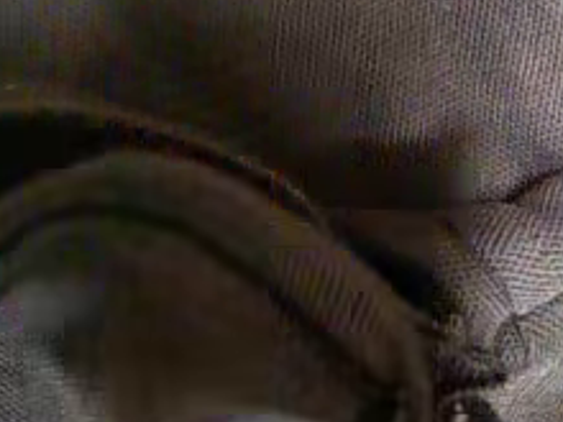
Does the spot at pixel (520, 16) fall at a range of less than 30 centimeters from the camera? Yes
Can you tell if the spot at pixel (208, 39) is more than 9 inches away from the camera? No
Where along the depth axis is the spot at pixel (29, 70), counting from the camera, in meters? 0.116
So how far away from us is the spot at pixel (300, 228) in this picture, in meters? 0.108
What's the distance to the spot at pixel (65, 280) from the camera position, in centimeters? 11.5
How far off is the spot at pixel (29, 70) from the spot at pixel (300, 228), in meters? 0.042
